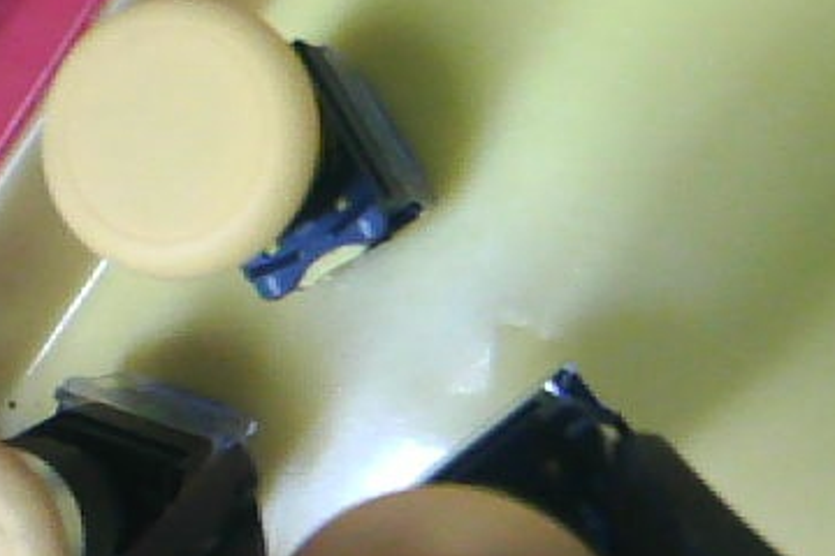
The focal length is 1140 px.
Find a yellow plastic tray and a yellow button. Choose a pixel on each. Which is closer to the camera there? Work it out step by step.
Yellow plastic tray: at (754, 8), depth ≈ 21.2 cm
Yellow button: at (179, 116), depth ≈ 15.4 cm
Depths: 15.4 < 21.2
Closer: yellow button
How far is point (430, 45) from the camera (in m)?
0.225
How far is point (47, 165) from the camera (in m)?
0.160
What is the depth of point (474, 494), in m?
0.098
